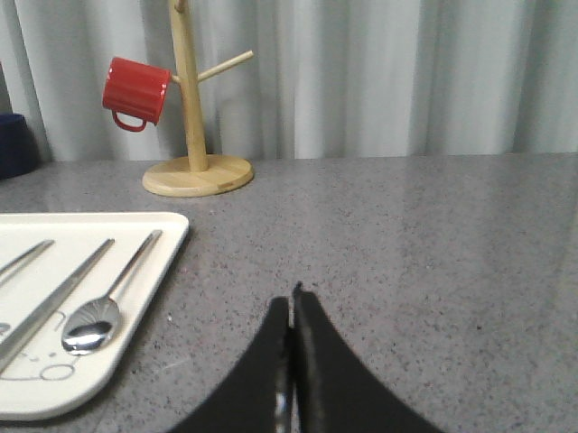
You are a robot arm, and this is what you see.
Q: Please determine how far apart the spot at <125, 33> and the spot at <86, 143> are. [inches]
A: ~7.4 inches.
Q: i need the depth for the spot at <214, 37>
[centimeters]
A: ~61.3 centimeters.
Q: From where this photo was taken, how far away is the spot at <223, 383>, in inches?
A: ~3.0 inches.
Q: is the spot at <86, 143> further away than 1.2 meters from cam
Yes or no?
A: No.
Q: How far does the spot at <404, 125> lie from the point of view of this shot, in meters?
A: ~0.656 meters.
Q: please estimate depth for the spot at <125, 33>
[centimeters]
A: ~62.4 centimeters.
